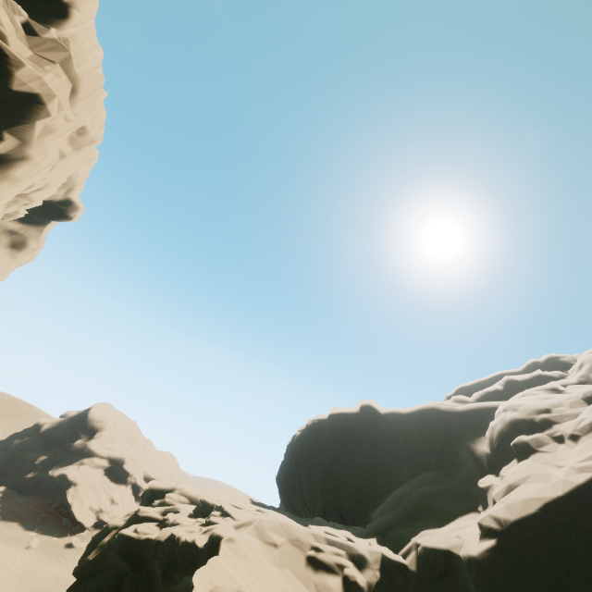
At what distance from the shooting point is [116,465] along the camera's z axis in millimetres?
65312

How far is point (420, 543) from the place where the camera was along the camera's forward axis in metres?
15.2

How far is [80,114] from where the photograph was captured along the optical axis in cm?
2320

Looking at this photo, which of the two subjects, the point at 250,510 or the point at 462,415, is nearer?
the point at 250,510

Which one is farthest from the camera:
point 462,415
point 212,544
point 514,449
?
point 462,415

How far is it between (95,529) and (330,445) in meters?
50.9

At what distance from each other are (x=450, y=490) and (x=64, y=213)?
46.7m

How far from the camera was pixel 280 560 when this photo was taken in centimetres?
1166

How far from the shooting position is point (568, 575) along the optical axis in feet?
34.9

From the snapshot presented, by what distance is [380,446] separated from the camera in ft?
103

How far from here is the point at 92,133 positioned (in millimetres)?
24641

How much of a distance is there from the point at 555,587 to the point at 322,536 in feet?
28.6

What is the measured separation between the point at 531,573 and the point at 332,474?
74.2 ft

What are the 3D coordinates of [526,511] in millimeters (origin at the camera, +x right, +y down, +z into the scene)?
(9831, 9161, 12609)

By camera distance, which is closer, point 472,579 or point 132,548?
point 472,579

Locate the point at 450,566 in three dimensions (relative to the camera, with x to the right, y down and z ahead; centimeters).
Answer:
(703, 1228, 1344)

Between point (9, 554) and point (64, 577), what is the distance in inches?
338

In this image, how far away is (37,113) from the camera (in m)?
19.6

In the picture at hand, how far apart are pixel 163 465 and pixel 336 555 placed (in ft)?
271

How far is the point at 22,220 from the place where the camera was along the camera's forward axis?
33.7m

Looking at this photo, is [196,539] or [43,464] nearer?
[196,539]

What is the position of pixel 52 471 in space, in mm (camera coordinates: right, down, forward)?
(-49612, 35679, 60250)

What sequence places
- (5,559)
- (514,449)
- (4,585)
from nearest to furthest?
(514,449) → (4,585) → (5,559)
